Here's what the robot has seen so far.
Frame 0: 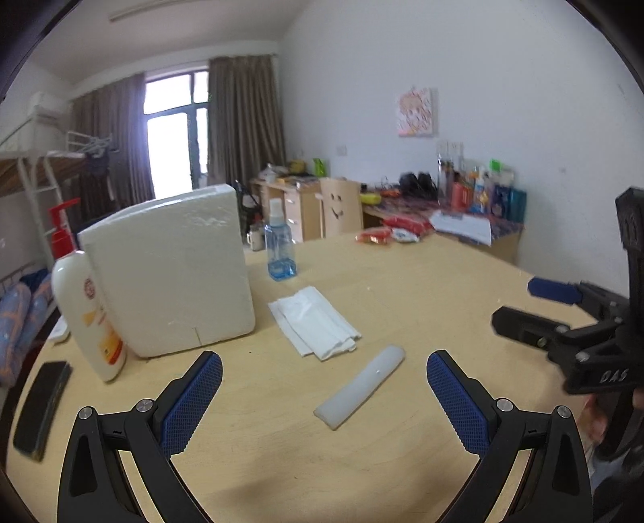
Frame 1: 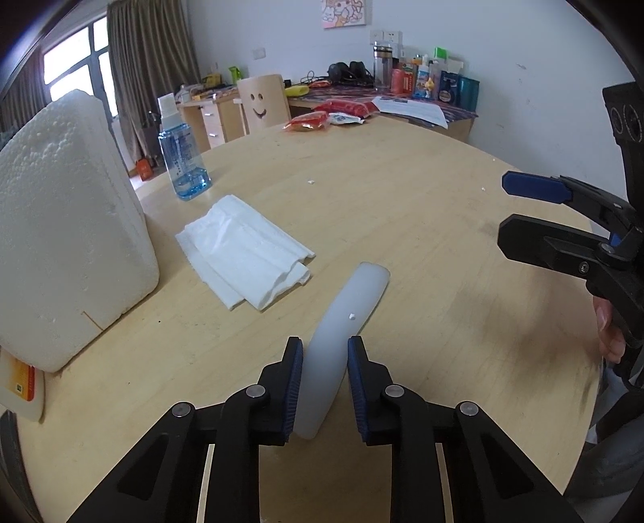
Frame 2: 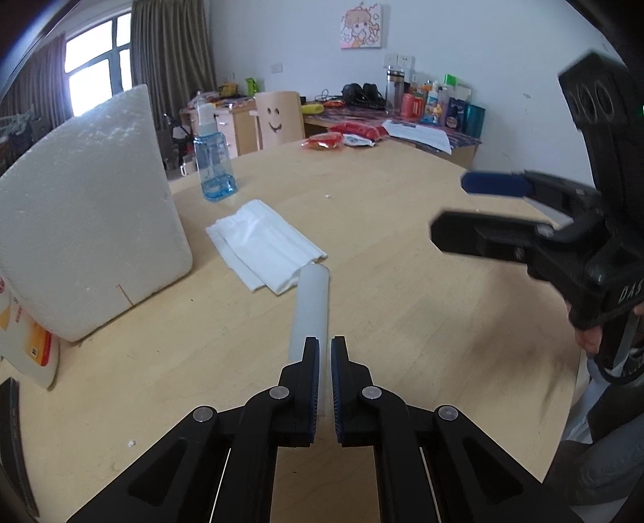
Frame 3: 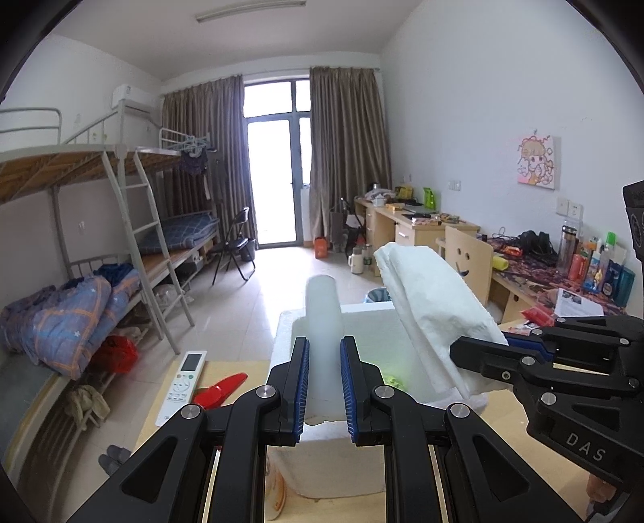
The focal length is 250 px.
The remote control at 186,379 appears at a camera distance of 35.0 cm.
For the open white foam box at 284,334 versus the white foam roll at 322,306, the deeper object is the open white foam box.
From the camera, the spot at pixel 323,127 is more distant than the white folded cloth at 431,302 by 279.8 cm.
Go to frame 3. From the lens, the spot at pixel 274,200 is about 342.6 cm away.
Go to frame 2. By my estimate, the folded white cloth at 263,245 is 20.4 cm from the camera.
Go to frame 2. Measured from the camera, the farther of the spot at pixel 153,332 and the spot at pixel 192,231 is the spot at pixel 192,231.
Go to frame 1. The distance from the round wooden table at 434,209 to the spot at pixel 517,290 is 10.7 cm.
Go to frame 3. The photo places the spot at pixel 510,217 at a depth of 117.3 cm.
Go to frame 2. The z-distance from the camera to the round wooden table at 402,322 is 16.5 cm.
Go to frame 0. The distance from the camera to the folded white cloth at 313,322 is 27.5 cm.
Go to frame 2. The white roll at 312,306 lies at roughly 17.2 cm from the camera.
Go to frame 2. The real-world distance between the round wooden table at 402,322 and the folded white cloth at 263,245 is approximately 12.7 cm.
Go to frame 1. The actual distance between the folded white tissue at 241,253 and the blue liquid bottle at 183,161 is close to 15.6 cm.
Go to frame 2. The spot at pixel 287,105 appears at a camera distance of 72.6 cm.
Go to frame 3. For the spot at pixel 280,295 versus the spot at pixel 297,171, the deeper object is the spot at pixel 297,171.
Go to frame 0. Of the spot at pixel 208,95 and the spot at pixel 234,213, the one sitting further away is the spot at pixel 208,95.
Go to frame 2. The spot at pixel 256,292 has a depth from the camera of 18.2 cm.
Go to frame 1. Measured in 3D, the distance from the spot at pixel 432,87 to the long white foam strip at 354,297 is 99.4 cm.
